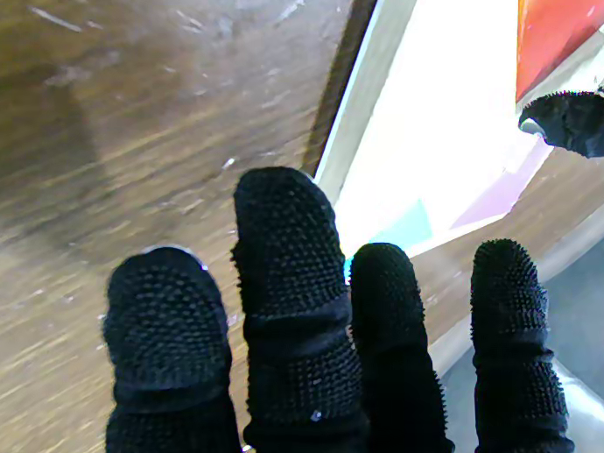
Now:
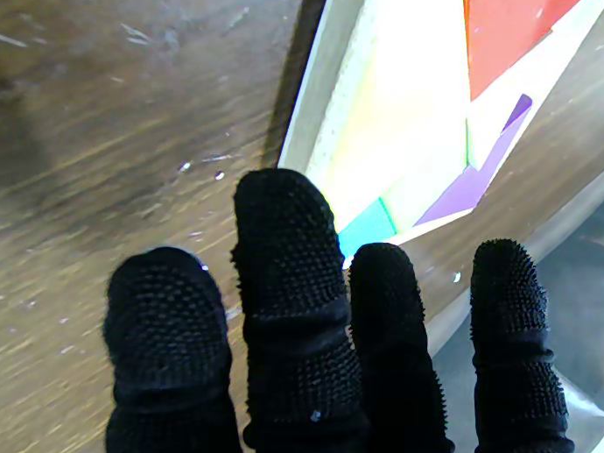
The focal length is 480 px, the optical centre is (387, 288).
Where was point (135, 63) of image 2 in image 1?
[188, 52]
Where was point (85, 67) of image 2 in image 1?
[138, 54]
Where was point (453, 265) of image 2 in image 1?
hidden
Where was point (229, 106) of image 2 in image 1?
[277, 100]
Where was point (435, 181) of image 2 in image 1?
[472, 184]
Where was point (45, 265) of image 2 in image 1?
[85, 260]
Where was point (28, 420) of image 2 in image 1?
[60, 416]
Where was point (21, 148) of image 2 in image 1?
[69, 137]
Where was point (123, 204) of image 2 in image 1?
[166, 199]
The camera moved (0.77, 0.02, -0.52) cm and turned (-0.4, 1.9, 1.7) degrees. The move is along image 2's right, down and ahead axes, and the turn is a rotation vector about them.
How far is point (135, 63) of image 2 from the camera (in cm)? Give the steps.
In image 1: (188, 52)
Lens distortion: small
Without the rotation = (188, 52) rotated by (0.4, -1.9, -1.7) degrees = (161, 51)
Disparity in x = 161 - 135 = 26 px
Pixels from centre = 161 - 387 = -226 px
Depth = (focal length * move right - pixels from centre * move ahead) / disparity = (480 * 0.77 - (-226) * (-0.52)) / 26 = (369.6 - 117.52) / 26 = 252.08 / 26 = 9.7 cm
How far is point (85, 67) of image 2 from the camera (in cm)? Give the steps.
In image 1: (138, 54)
Lens distortion: small
Without the rotation = (138, 54) rotated by (0.4, -1.9, -1.7) degrees = (109, 53)
Disparity in x = 109 - 85 = 24 px
Pixels from centre = 109 - 387 = -278 px
Depth = (focal length * move right - pixels from centre * move ahead) / disparity = (480 * 0.77 - (-278) * (-0.52)) / 24 = (369.6 - 144.56) / 24 = 225.04 / 24 = 9.4 cm
